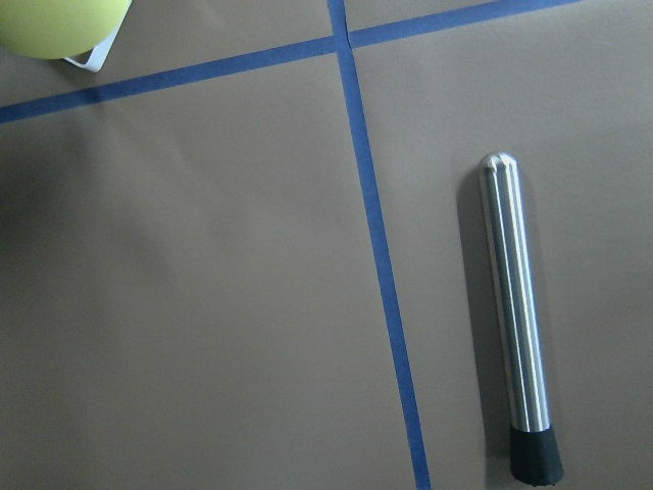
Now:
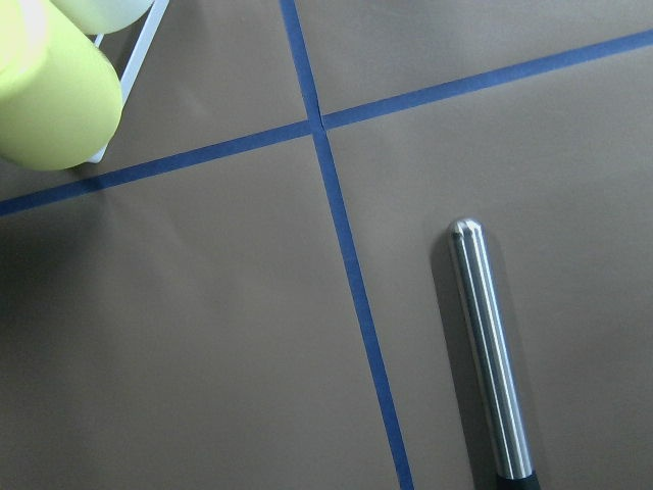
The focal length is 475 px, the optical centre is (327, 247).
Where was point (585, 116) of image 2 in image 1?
[634, 50]
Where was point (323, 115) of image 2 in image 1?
[350, 32]
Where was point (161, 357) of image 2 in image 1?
[160, 290]
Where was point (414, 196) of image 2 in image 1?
[444, 127]
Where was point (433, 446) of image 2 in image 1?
[445, 397]
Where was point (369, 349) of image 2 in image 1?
[385, 292]
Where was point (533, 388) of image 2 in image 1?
[554, 341]
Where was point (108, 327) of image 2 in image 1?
[103, 255]
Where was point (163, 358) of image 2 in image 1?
[162, 292]
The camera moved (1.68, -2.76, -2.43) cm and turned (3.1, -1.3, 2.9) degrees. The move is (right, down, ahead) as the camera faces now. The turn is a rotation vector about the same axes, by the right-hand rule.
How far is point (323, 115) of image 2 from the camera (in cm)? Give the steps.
Same point in image 1: (350, 32)
Lens distortion: small
Corrected for the turn = (350, 32) rotated by (-3.1, 1.3, -2.9) degrees = (350, 61)
Disparity in y = 61 - 115 = -54 px
Pixels from centre = 61 - 247 = -186 px
Depth = (focal length * move down - pixels from centre * move ahead) / disparity = (475 * (-2.76) - (-186) * (-2.43)) / (-54) = (-1311 - 451.98) / (-54) = -1762.98 / (-54) = 32.6 cm
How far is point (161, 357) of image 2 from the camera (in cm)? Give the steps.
Same point in image 1: (160, 290)
Lens distortion: small
Corrected for the turn = (160, 290) rotated by (-3.1, 1.3, -2.9) degrees = (174, 324)
Disparity in y = 324 - 357 = -33 px
Pixels from centre = 324 - 247 = 77 px
Depth = (focal length * move down - pixels from centre * move ahead) / disparity = (475 * (-2.76) - 77 * (-2.43)) / (-33) = (-1311 - (-187.11)) / (-33) = -1123.89 / (-33) = 34.1 cm
